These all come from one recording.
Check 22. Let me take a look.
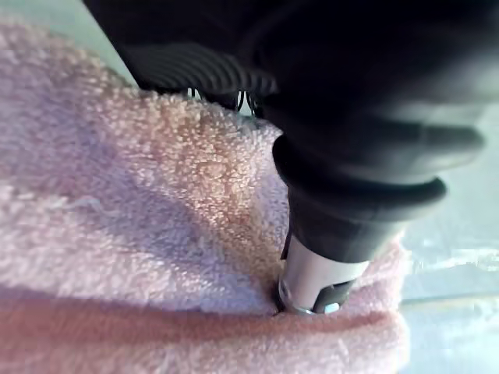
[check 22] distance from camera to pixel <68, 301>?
Somewhere near 10.7 cm.
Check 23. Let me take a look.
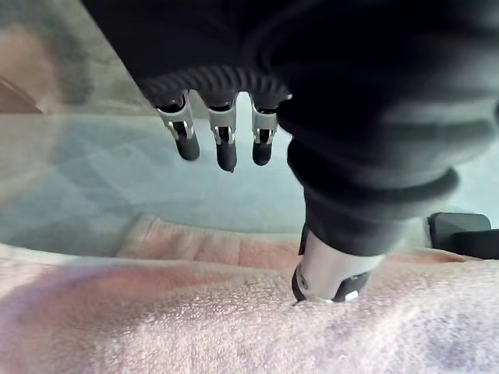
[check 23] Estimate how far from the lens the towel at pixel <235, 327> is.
About 15.6 cm from the camera.
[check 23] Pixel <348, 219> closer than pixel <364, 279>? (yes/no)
yes
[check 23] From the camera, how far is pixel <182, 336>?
Estimated at 15.4 cm.
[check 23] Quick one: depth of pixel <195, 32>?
Pixel <195, 32> sits about 6.2 cm away.
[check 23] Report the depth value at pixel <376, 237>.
Roughly 6.7 cm from the viewpoint.
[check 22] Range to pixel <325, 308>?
8.9 cm.
